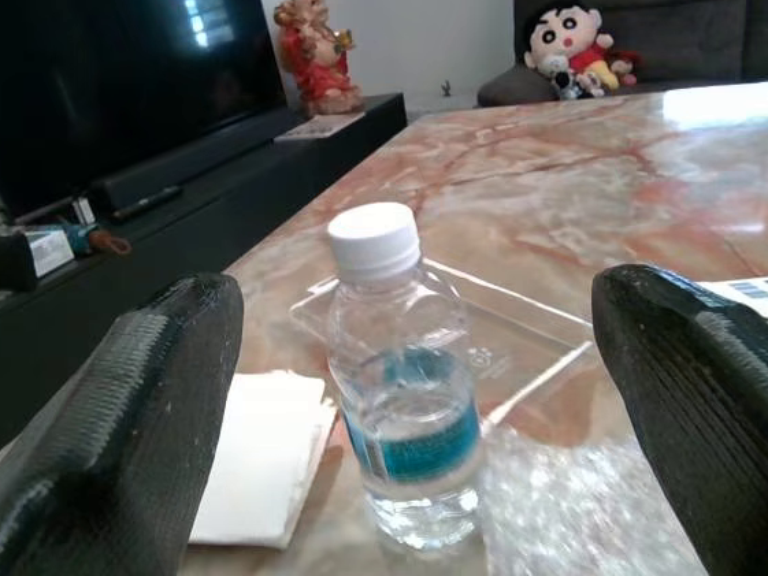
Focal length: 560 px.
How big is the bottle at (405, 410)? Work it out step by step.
Actual span ≈ 13.8 cm
Opposite edges: (381, 202), (422, 549)
Span in the image = √((422 − 381)² + (549 − 202)²) = 349 px
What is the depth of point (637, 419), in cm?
8.7
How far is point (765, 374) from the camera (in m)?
0.062
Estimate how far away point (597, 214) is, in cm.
47.0
